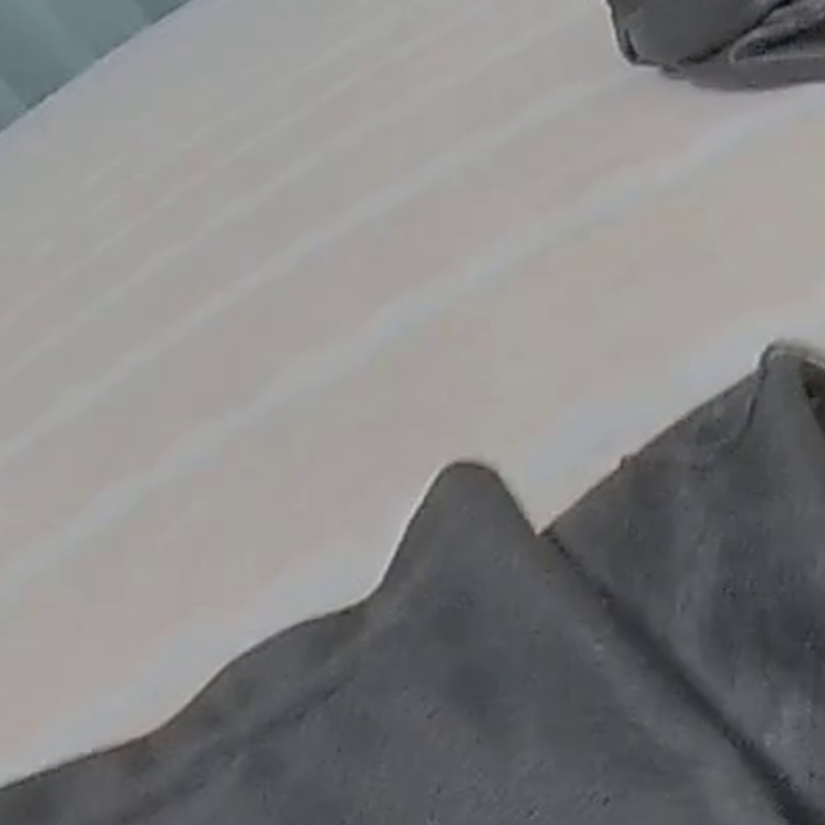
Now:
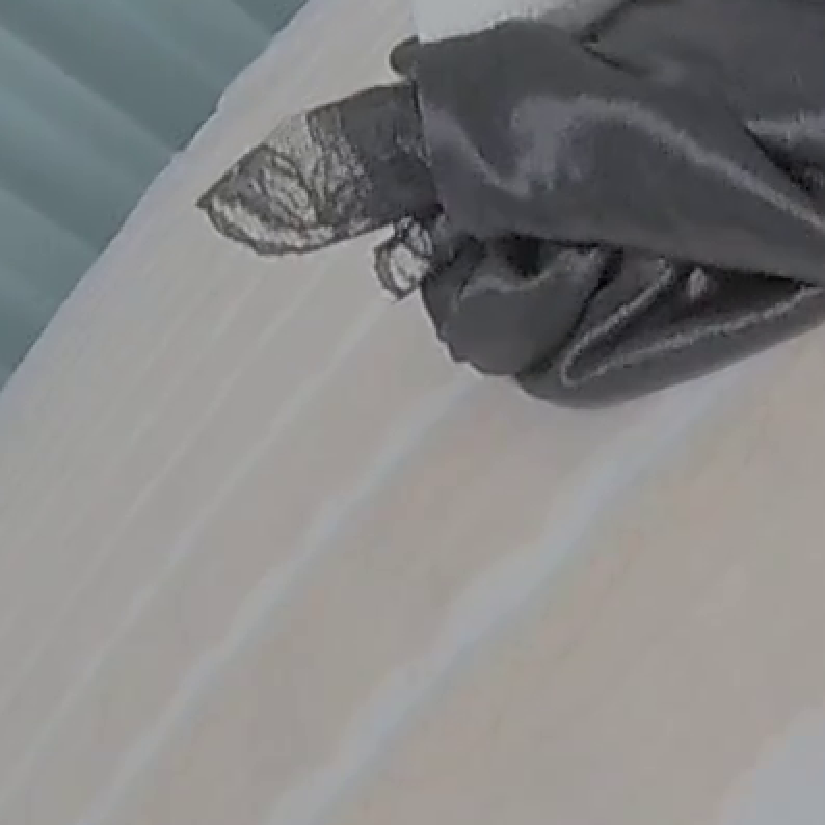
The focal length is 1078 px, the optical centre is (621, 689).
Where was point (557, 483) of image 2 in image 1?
[703, 125]
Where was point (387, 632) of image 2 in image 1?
[525, 209]
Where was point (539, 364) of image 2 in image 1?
[708, 51]
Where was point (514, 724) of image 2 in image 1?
[648, 248]
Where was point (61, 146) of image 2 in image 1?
out of view
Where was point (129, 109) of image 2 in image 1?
out of view
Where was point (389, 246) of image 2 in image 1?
out of view
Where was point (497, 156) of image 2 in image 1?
out of view
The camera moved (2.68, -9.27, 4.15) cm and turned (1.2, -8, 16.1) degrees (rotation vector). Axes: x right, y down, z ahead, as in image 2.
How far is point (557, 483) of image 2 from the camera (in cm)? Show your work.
Match in image 1: (703, 125)
Lens distortion: too large to triangulate
Estimated depth ~ 19.2 cm
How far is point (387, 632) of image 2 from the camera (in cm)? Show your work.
Match in image 1: (525, 209)
Lens distortion: too large to triangulate
Estimated depth ~ 21.0 cm
